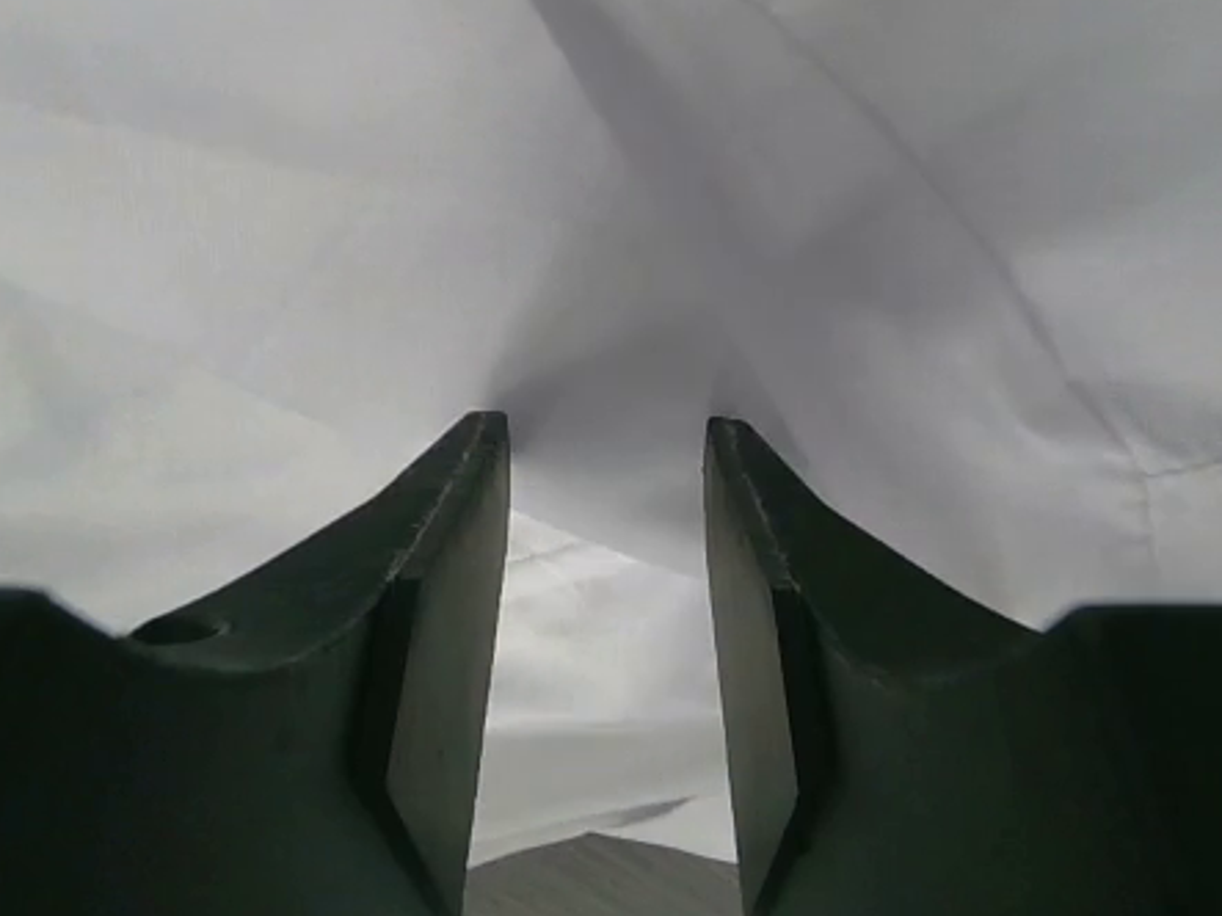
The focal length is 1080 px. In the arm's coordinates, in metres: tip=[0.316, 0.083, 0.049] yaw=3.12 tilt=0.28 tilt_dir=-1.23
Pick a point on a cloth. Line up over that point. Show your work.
Cloth: at (153, 62)
Where the gripper would land: (625, 306)
Error right in the picture ≈ -0.072 m
Error up in the picture ≈ 0.037 m
Picture right, in the arm's axes = (cos(yaw), sin(yaw)) = (cos(3.12), sin(3.12)) = (-1.000, 0.022)
Picture up, in the arm's axes = (-sin(yaw), cos(yaw)) = (-0.022, -1.000)
Move = error right × picture right + error up × picture up = -0.072 × (-1.000, 0.022) + 0.037 × (-0.022, -1.000) = (0.071, -0.039) m
Goal = tip + move = (0.316, 0.083) + (0.071, -0.039) = (0.387, 0.044) m
Length of the move = √(0.071² + (-0.039)²) = 0.081 m
Lined up already (within 0.02 m)? 0.081 ≥ 0.02, so no
